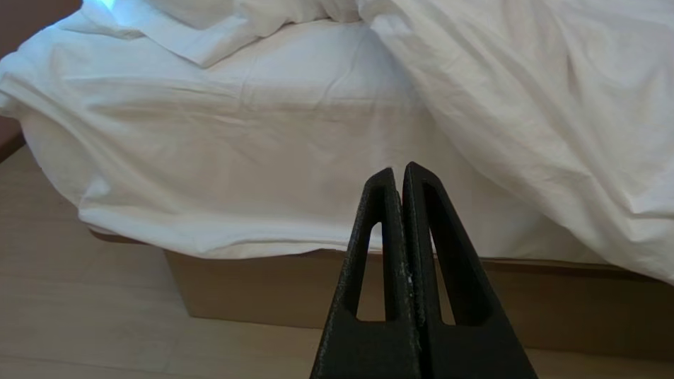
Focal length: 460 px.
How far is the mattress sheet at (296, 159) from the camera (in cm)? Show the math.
Actual size ≈ 31.4 cm
Edges: (294, 252), (300, 24)
Size in pixels = sqrt((300 - 294)^2 + (252 - 24)^2) = 228 px
Distance from the camera = focal length * actual size / size in pixels = 460 * 31.4 / 228 = 63.4 cm
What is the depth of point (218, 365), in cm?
86.8
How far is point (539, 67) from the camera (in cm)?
43.1
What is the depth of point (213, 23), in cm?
59.8
